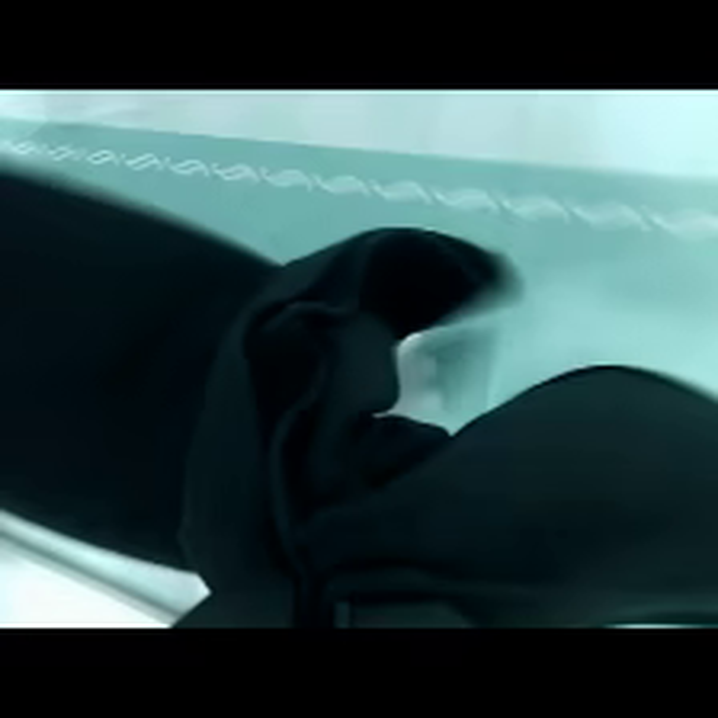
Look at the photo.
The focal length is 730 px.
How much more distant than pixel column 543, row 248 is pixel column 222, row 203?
Roughly 7.8 cm
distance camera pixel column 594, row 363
Roughly 35.4 cm
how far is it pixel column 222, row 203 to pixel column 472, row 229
Roughly 15.1 cm
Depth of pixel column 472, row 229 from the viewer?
Roughly 37.2 cm
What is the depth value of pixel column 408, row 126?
Roughly 37.6 cm
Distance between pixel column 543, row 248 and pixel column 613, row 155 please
Roughly 5.0 cm
